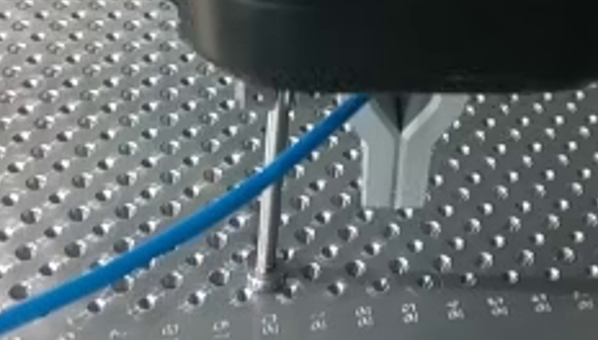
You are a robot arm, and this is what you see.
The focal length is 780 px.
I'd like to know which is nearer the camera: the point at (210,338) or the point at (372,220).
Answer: The point at (210,338) is in front.
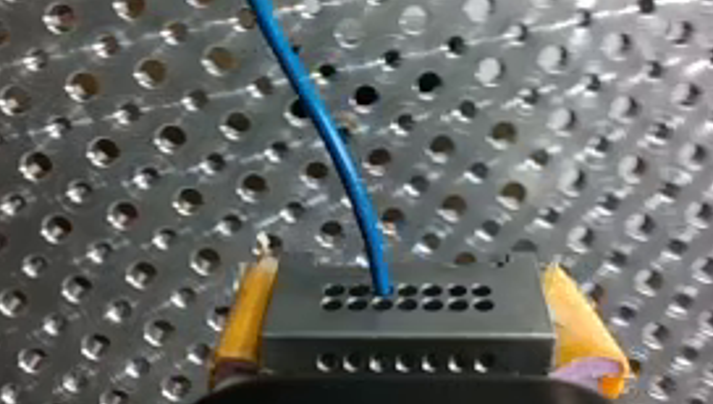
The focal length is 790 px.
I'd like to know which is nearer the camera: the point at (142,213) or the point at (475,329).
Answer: The point at (475,329) is in front.
